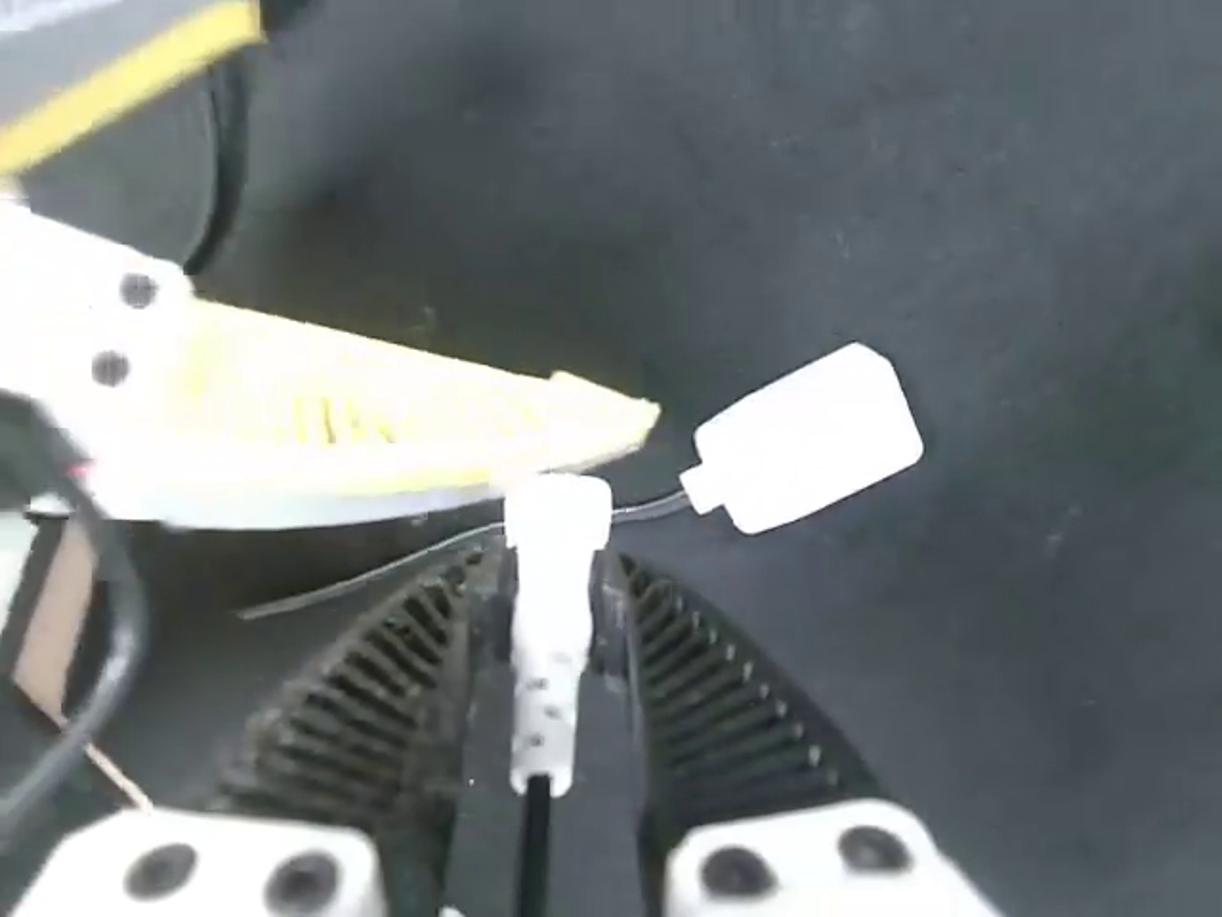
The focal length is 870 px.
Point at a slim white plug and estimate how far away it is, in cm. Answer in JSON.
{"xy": [556, 660], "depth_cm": 12.7}
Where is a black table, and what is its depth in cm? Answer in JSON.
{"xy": [993, 230], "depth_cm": 21.5}
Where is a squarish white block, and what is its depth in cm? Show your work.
Position in the image: (806, 440)
Endpoints: (690, 499), (904, 393)
Size in pixels = √((904 − 690)² + (499 − 393)²) = 239 px
Physical size ≈ 5.9 cm
Depth = focal length × physical size / size in pixels = 870 × 5.9 / 239 = 21.5 cm
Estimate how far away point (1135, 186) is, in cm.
21.1
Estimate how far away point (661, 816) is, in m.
0.082
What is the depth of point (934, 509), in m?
0.238
